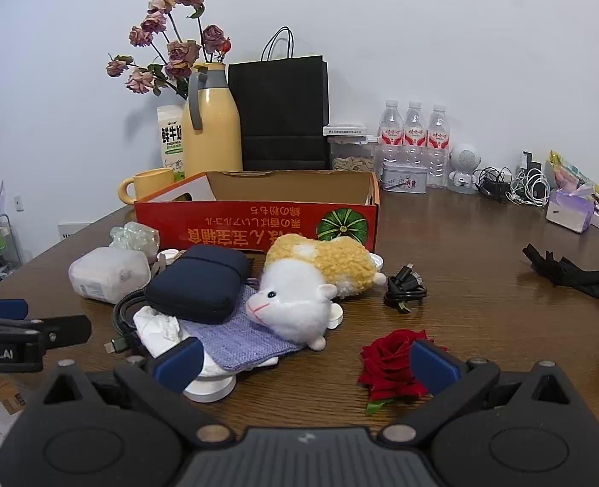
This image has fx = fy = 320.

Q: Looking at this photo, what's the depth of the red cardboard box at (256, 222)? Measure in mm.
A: 376
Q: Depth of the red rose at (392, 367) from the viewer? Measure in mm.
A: 178
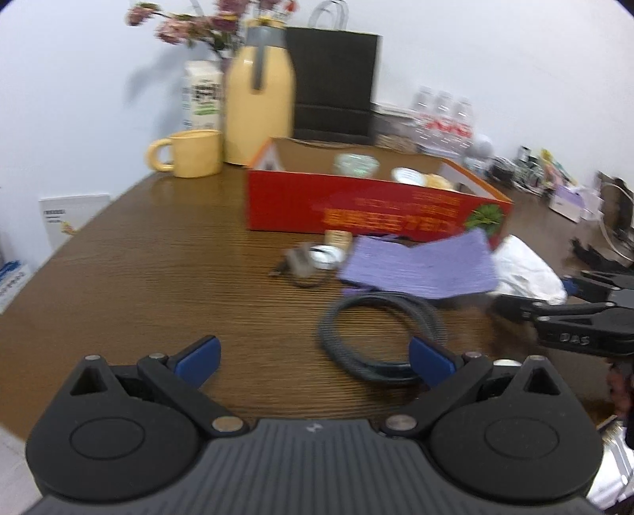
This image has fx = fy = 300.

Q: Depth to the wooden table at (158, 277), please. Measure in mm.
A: 245
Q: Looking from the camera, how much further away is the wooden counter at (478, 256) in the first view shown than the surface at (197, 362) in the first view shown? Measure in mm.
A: 270
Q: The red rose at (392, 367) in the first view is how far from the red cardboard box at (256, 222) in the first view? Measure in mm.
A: 247
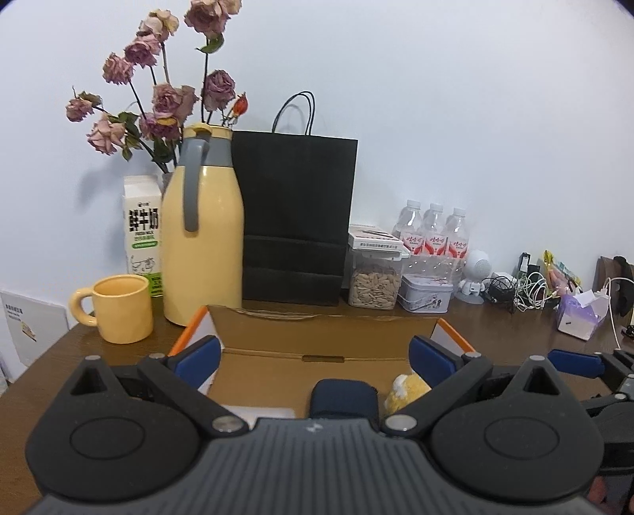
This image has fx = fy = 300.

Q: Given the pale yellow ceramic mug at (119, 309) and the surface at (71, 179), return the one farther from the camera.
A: surface at (71, 179)
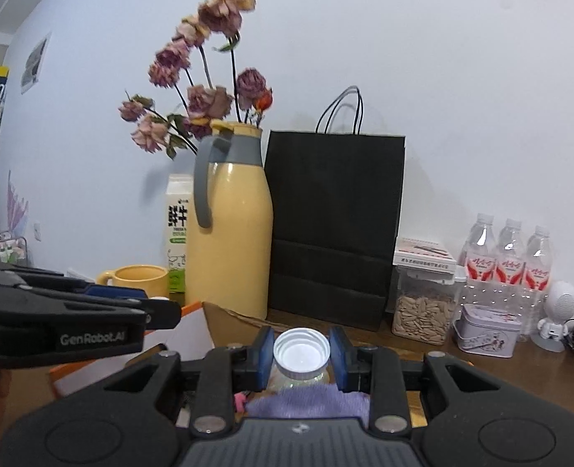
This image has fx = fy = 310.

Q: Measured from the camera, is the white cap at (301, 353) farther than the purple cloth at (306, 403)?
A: No
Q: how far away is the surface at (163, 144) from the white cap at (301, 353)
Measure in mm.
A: 554
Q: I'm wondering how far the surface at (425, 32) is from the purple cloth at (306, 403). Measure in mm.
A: 691
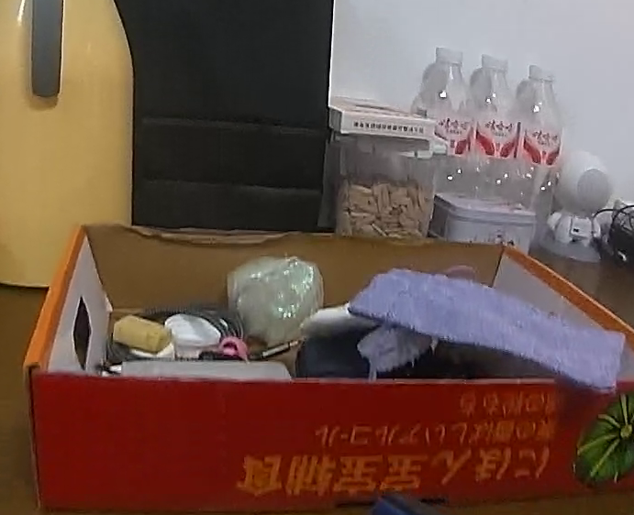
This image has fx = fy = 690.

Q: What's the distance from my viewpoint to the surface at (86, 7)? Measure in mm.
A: 488
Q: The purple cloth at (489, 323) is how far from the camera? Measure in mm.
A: 337
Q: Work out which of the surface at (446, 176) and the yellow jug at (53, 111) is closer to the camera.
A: yellow jug at (53, 111)
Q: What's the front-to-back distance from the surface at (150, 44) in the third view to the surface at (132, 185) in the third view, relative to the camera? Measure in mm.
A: 148
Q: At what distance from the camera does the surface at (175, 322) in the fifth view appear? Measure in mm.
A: 441
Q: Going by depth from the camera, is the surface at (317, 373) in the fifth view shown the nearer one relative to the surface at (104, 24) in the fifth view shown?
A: Yes
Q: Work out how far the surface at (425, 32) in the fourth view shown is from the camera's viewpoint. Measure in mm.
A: 506
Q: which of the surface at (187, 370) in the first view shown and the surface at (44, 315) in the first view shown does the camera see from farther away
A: surface at (44, 315) in the first view shown
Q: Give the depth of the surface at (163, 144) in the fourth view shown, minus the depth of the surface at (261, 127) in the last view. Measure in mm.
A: -107
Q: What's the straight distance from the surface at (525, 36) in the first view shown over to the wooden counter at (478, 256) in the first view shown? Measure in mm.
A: 764
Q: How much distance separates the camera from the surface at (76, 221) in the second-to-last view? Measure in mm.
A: 1015
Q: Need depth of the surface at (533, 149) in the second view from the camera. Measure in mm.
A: 767
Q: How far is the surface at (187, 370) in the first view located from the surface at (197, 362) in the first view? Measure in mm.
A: 9
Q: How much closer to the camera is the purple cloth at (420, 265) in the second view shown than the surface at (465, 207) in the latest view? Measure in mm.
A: 437
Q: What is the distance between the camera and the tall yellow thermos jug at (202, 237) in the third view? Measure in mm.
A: 401
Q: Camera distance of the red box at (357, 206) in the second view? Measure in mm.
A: 312
